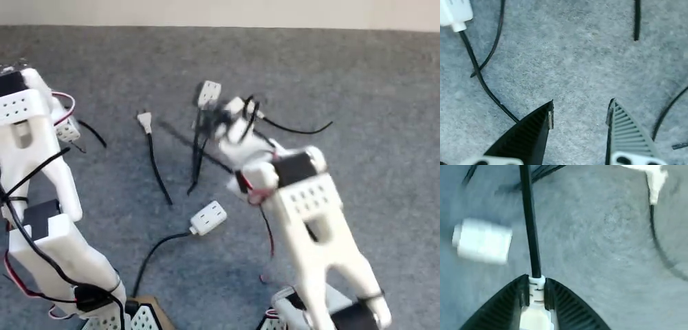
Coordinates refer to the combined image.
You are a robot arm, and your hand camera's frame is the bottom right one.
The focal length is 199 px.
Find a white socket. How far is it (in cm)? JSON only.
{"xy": [482, 240], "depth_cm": 22.9}
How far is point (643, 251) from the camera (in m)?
0.27
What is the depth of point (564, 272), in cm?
25.0
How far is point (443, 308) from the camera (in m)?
0.23
